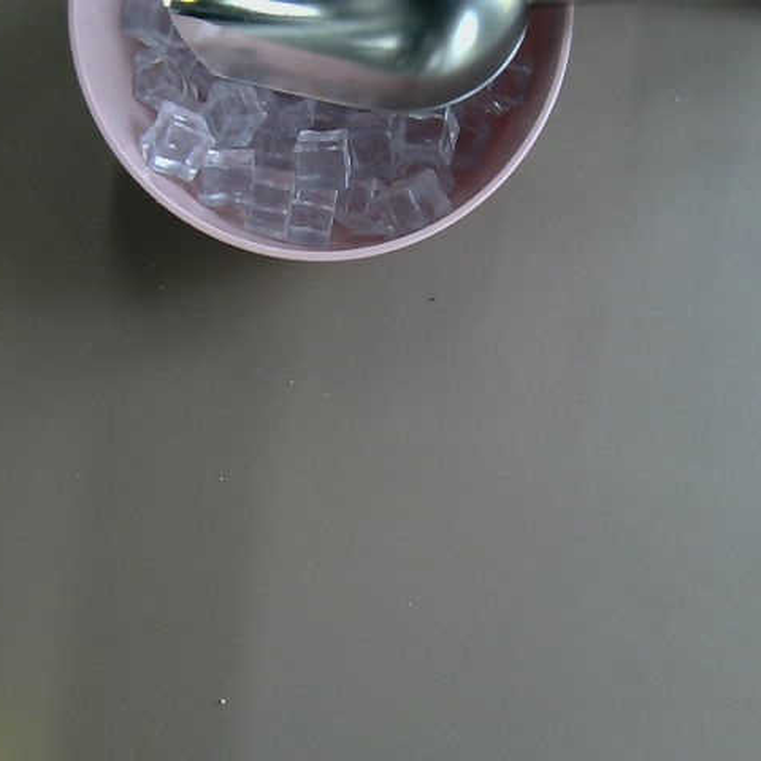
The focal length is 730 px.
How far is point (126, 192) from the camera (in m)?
0.387
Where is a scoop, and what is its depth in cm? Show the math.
Location: (362, 54)
Opposite edges: (197, 55), (512, 55)
Apparent span = 512 − 197 = 315 px
Real span ≈ 13.2 cm
Depth = focal length × real span ÷ apparent span = 730 × 13.2 ÷ 315 = 30.6 cm
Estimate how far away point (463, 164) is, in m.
0.327
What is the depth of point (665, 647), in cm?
38.0
